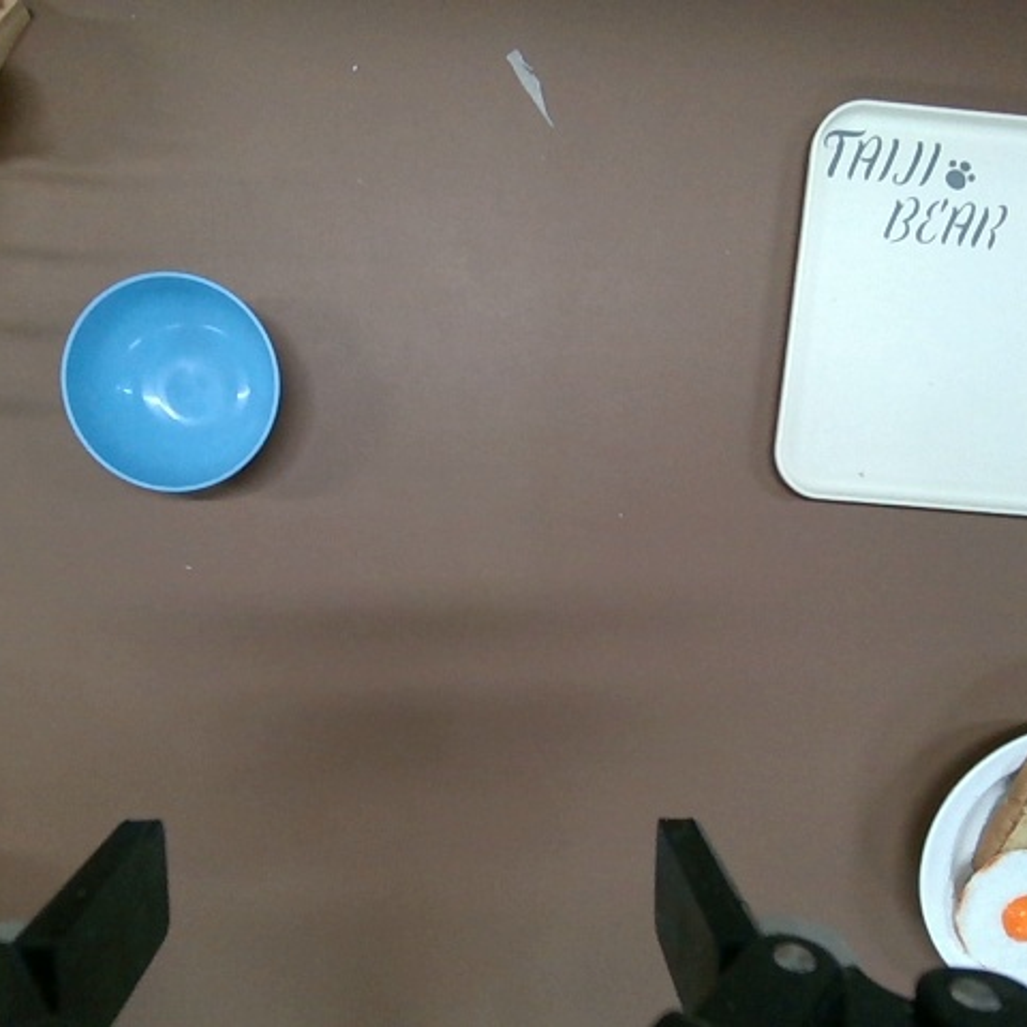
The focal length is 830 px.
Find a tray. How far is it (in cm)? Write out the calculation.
Position in the image: (966, 362)
Endpoints: (957, 508), (989, 113)
Apparent size = sqrt((989 - 957)^2 + (508 - 113)^2) = 396 px
Actual size: about 26.4 cm
Depth = focal length * actual size / apparent size = 830 * 26.4 / 396 = 55.3 cm
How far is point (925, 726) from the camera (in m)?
0.595
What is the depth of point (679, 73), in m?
0.544
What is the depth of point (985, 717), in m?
0.595
